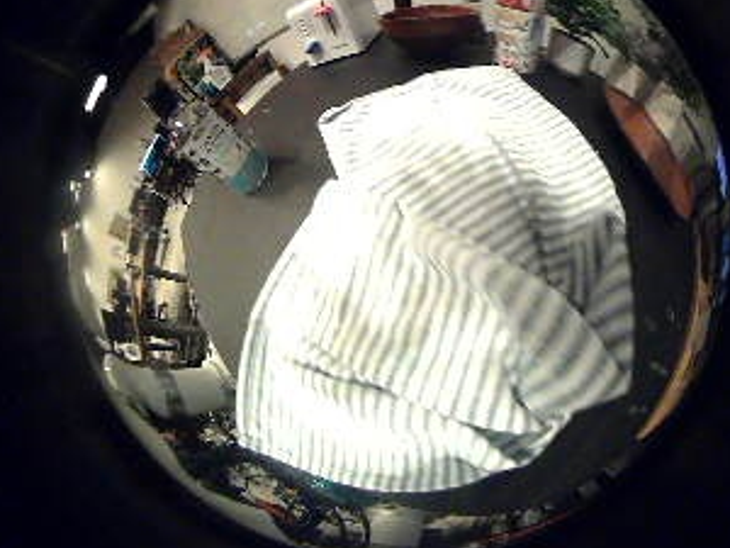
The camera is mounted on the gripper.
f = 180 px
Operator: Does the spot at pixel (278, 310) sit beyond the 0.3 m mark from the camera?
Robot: no
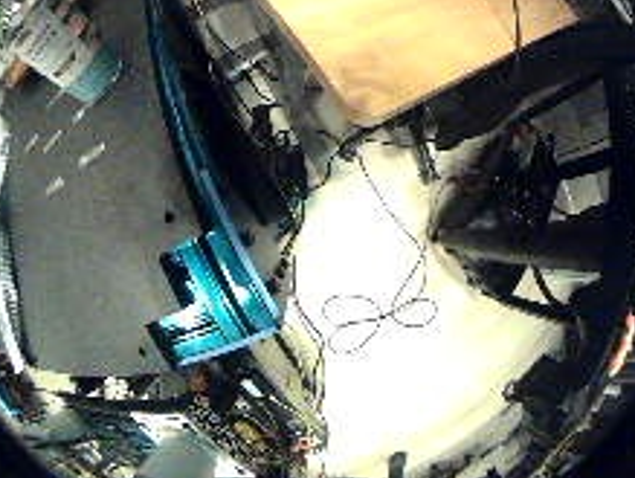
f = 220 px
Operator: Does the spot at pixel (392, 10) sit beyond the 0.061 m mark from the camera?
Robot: yes
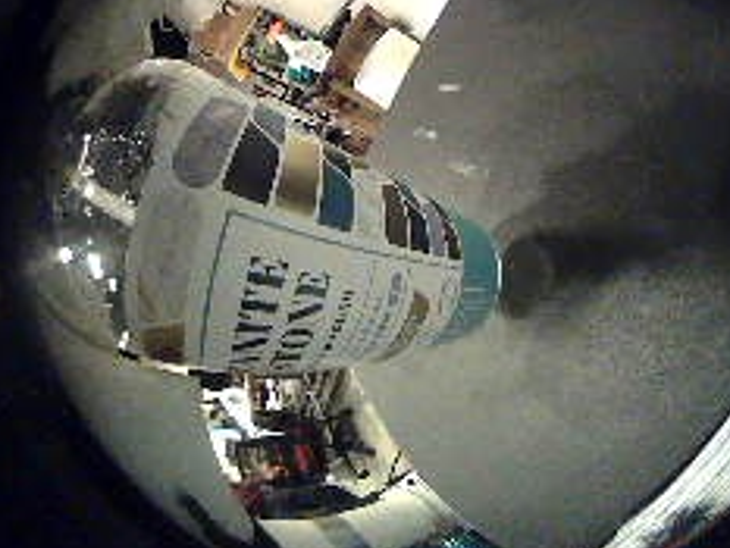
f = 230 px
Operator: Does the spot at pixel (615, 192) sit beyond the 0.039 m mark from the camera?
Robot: yes
